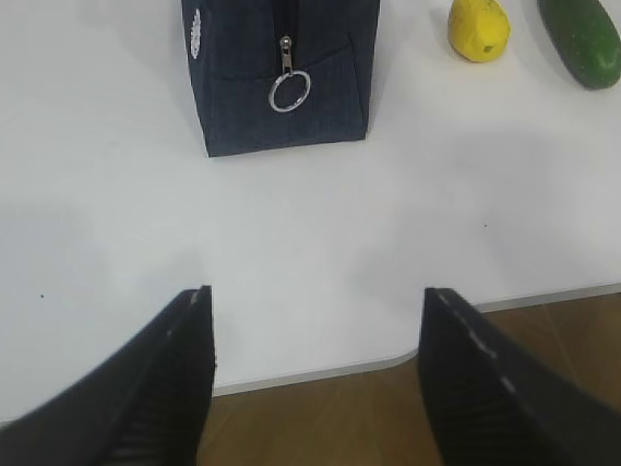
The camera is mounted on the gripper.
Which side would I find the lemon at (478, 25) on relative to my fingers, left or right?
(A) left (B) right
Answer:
(B)
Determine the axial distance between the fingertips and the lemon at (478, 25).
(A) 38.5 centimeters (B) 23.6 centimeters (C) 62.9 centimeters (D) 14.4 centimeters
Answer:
(A)
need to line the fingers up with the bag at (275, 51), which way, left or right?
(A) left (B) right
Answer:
(A)
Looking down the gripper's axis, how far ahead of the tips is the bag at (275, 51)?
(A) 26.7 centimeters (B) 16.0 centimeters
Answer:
(A)
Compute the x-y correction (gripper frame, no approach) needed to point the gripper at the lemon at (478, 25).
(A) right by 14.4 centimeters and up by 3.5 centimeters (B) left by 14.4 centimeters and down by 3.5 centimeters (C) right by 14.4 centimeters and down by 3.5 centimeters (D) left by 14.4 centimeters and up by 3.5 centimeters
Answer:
(A)
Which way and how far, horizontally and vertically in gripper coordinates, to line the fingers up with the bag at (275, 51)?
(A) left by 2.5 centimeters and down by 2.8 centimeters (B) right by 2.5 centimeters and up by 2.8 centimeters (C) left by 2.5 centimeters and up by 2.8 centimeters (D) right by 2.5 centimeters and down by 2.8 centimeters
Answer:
(C)
